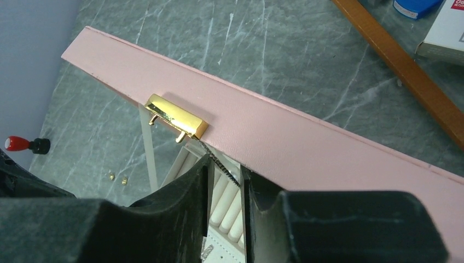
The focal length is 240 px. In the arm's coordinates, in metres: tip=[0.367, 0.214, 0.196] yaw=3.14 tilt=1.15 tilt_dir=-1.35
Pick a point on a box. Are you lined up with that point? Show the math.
Box: at (442, 45)
Spot straight below the gripper: (295, 173)
Gap right in the picture ≈ 0.159 m
Gap up in the picture ≈ 0.113 m
Picture right, in the arm's axes = (cos(yaw), sin(yaw)) = (cos(3.14), sin(3.14)) = (-1.000, 0.002)
Picture up, in the arm's axes = (-sin(yaw), cos(yaw)) = (-0.002, -1.000)
Move = gap right × picture right + gap up × picture up = 0.159 × (-1.000, 0.002) + 0.113 × (-0.002, -1.000) = (-0.159, -0.113) m
New position = tip + move = (0.367, 0.214) + (-0.159, -0.113) = (0.208, 0.101) m
Distance to move = √((-0.159)² + (-0.113)²) = 0.195 m
Lined up (within 0.02 m)? 0.195 ≥ 0.02, so no
